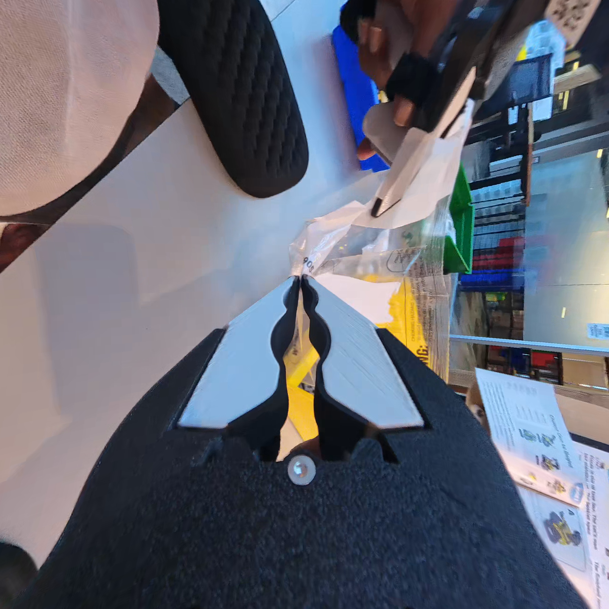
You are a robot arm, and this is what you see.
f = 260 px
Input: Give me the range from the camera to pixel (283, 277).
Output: 30.2cm
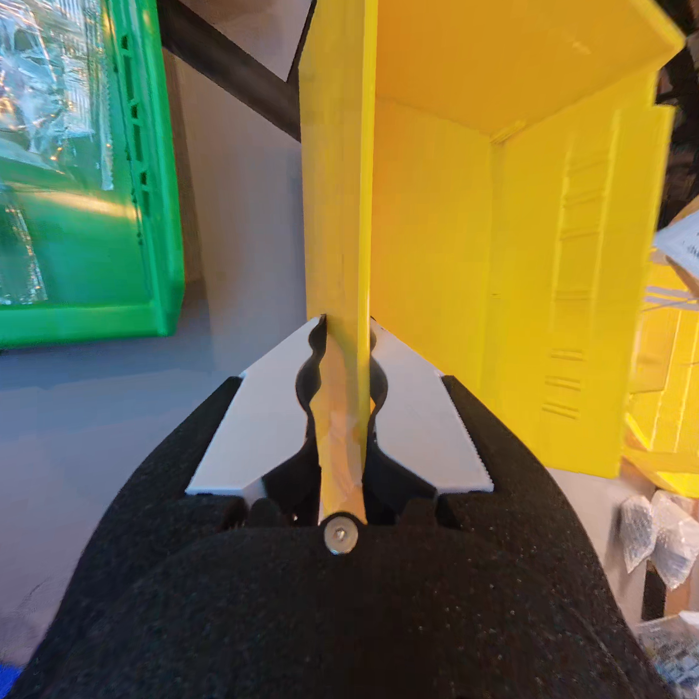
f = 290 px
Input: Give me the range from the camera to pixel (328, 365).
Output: 14.4cm
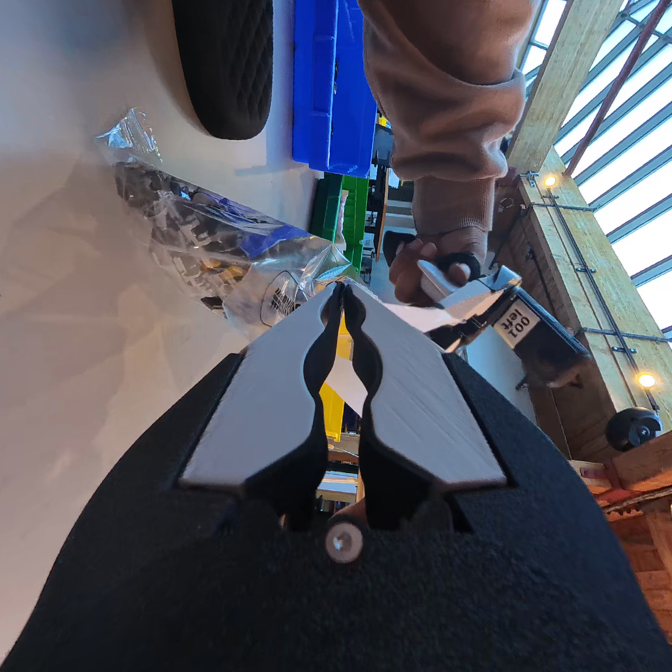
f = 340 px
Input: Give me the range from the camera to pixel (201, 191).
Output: 15.7cm
